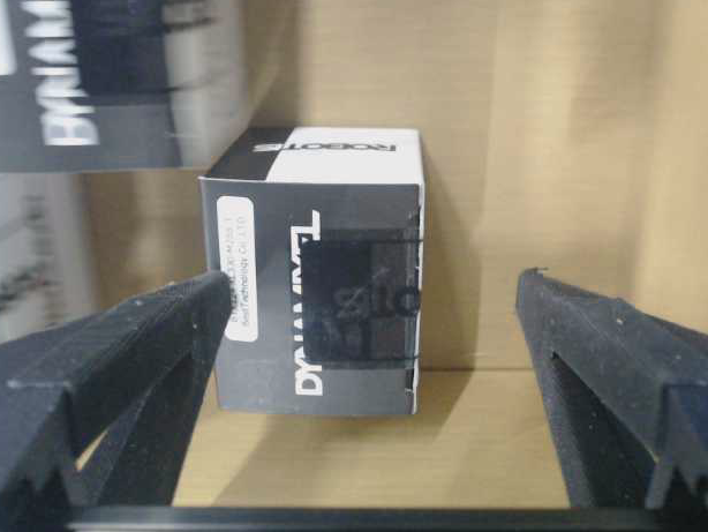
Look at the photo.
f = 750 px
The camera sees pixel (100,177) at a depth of 21 centimeters.
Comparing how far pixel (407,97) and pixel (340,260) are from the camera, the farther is pixel (407,97).
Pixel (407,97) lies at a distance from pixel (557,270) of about 7 centimeters.
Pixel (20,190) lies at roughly 18 centimeters from the camera.
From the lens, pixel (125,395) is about 10 centimeters away.
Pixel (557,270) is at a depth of 22 centimeters.
